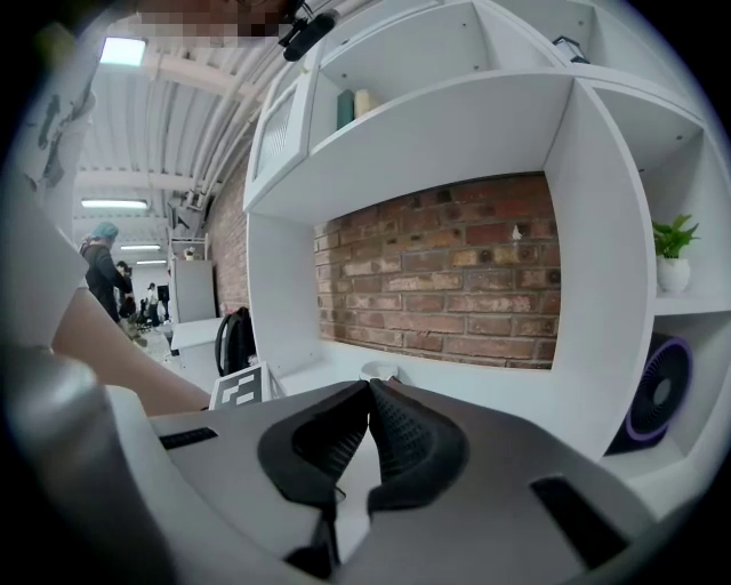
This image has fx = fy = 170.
**Question:** What's farther from the viewpoint: point <326, 299> or point <430, 176>?
**Answer:** point <326, 299>

**Question:** What's farther from the viewpoint: point <376, 304> or point <217, 218>?
**Answer:** point <217, 218>

**Question:** What's farther from the viewpoint: point <227, 279> or point <523, 297>?
**Answer:** point <227, 279>

**Question:** Are the camera and point <501, 382> more than 240 millimeters apart?
**Answer:** yep

**Question:** How far off is point <376, 304> from point <227, 279> in millimetres? A rough figure will do.
**Answer:** 1883 millimeters

**Question:** Measure how far point <523, 297> and point <501, 382> are from each other. Measure in millimetres. A rough figure will do.
**Answer:** 214 millimeters

**Question:** Compute the norm of the vector from point <326, 299> to point <217, 218>. Measure in millimetres. A rough figure will do.
**Answer:** 2516 millimeters

